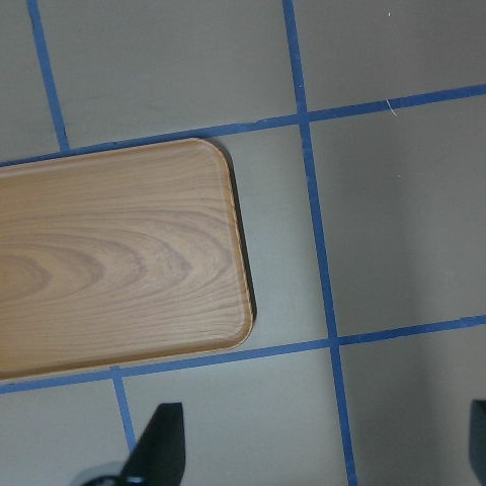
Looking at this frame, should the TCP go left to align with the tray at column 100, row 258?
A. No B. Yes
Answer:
B
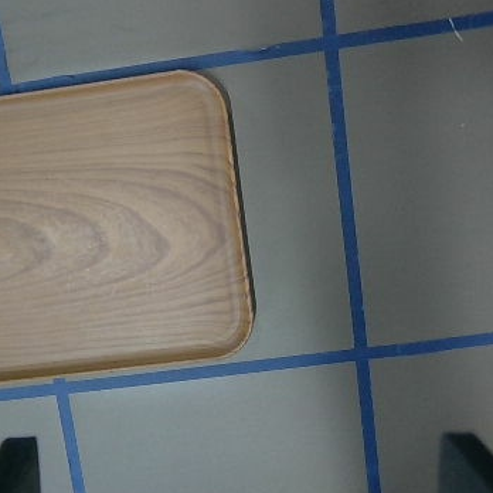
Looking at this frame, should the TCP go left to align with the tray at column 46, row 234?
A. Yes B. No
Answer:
A
